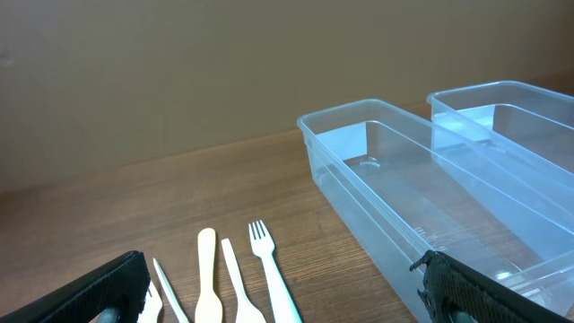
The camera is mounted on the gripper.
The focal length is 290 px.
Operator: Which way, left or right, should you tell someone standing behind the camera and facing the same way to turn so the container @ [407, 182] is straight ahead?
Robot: Right.
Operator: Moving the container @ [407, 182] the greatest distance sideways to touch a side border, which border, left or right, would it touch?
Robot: Left.
